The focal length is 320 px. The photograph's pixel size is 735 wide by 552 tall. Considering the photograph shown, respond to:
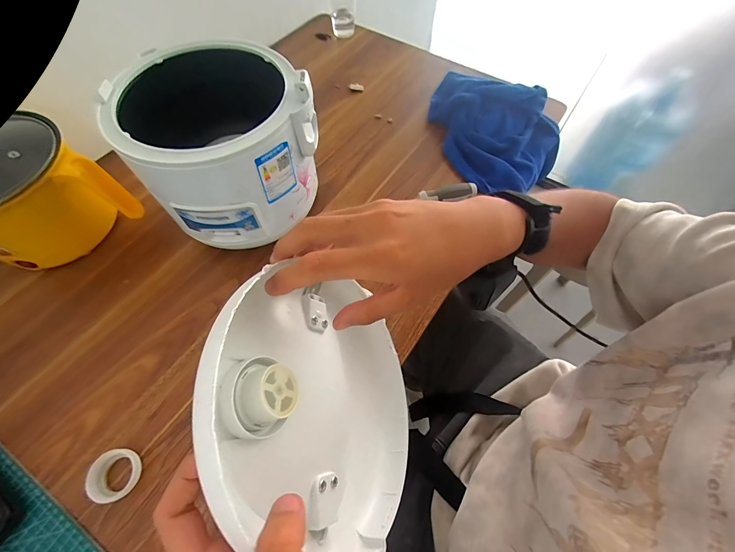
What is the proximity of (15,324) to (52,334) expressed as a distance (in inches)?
2.11

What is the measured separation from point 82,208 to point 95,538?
37.0cm

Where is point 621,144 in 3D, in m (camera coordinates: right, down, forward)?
(0.914, -0.471, 1.157)

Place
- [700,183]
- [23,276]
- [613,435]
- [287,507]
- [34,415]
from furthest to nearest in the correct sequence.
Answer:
1. [700,183]
2. [23,276]
3. [34,415]
4. [613,435]
5. [287,507]

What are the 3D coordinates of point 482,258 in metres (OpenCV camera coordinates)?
(0.080, -0.012, 0.224)

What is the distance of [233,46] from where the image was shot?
38.8cm

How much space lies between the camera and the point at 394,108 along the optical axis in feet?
1.997

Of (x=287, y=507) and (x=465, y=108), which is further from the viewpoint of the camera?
(x=465, y=108)

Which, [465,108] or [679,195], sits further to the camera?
[679,195]

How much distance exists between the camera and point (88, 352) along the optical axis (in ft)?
1.292

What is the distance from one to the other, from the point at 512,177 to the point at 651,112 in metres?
0.976

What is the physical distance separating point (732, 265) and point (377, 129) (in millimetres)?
513

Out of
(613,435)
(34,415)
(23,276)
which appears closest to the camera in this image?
(613,435)

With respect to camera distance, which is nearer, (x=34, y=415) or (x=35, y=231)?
(x=34, y=415)

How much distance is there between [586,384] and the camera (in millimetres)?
339

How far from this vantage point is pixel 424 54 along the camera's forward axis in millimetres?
697

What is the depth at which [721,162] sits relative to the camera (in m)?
1.069

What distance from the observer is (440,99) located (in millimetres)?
576

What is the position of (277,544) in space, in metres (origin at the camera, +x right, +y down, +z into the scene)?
(-0.040, 0.119, 0.142)

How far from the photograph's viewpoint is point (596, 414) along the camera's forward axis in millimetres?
289

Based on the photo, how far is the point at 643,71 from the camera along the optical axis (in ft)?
3.626

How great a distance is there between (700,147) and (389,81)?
113.3 cm

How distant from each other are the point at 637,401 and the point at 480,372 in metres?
0.263
